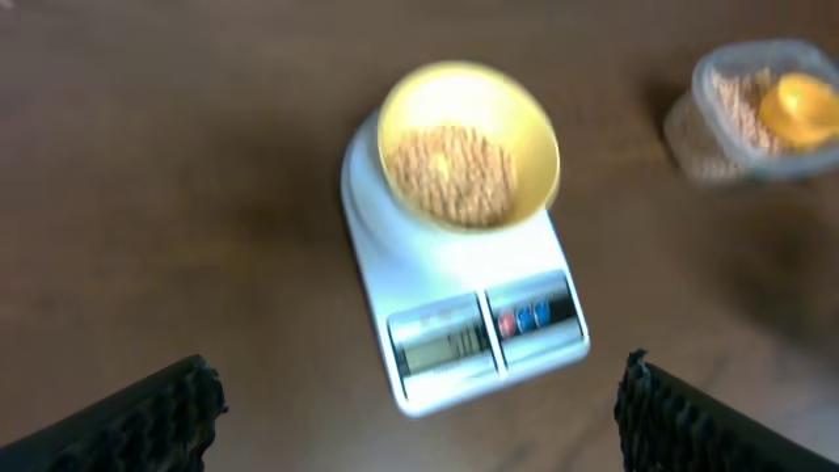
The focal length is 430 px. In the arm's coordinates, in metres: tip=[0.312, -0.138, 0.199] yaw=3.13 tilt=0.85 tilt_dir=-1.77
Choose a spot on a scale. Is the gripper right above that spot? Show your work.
Scale: at (479, 321)
Where the gripper would land: (353, 397)
Error right in the image ≈ 0.081 m
Error up in the image ≈ 0.051 m
Image right, in the arm's axes = (cos(yaw), sin(yaw)) = (cos(3.13), sin(3.13)) = (-1.000, 0.012)
Image up, in the arm's axes = (-sin(yaw), cos(yaw)) = (-0.012, -1.000)
Move = error right × image right + error up × image up = 0.081 × (-1.000, 0.012) + 0.051 × (-0.012, -1.000) = (-0.082, -0.050) m
Target = tip + move = (0.312, -0.138) + (-0.082, -0.050) = (0.230, -0.188) m
Length of the move = √((-0.082)² + (-0.050)²) = 0.096 m
Lined up (within 0.02 m)? 0.096 ≥ 0.02, so no
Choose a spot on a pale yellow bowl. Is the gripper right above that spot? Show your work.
Pale yellow bowl: at (462, 93)
Where the gripper would land: (353, 397)
Error right in the image ≈ 0.056 m
Error up in the image ≈ 0.198 m
Image right, in the arm's axes = (cos(yaw), sin(yaw)) = (cos(3.13), sin(3.13)) = (-1.000, 0.012)
Image up, in the arm's axes = (-sin(yaw), cos(yaw)) = (-0.012, -1.000)
Move = error right × image right + error up × image up = 0.056 × (-1.000, 0.012) + 0.198 × (-0.012, -1.000) = (-0.058, -0.197) m
Target = tip + move = (0.312, -0.138) + (-0.058, -0.197) = (0.254, -0.335) m
Length of the move = √((-0.058)² + (-0.197)²) = 0.205 m
Lined up (within 0.02 m)? 0.205 ≥ 0.02, so no
